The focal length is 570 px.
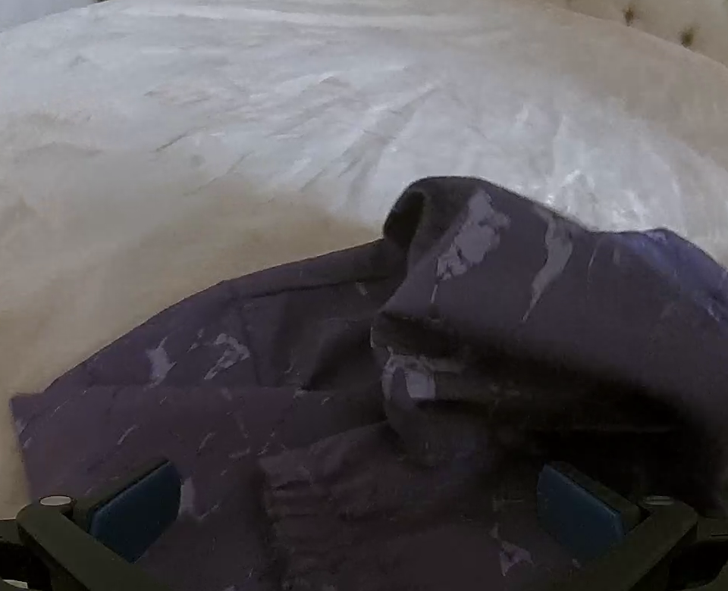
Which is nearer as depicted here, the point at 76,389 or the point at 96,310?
the point at 76,389

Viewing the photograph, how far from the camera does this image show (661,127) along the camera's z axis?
670mm

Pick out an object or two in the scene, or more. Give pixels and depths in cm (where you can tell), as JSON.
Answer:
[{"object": "white bed", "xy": [215, 119], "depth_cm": 40.9}, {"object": "garment", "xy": [519, 376]}]

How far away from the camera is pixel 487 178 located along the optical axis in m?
0.422

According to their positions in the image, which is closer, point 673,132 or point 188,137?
point 188,137

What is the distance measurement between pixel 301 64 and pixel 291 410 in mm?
480

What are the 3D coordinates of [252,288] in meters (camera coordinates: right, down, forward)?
(-0.048, -0.003, 0.238)

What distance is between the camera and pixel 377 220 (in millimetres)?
338

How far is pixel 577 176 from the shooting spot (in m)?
0.473

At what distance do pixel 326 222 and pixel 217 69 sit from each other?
10.93 inches

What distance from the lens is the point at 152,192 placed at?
0.312 metres

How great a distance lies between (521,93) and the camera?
0.635 metres

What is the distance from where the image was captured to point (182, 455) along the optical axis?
155 mm

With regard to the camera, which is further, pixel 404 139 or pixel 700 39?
pixel 700 39

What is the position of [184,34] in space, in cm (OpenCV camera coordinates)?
(-20.7, -30.7, 58.4)

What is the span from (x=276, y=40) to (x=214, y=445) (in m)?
0.571

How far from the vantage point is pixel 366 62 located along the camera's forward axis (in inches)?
23.68

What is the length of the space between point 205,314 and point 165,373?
34mm
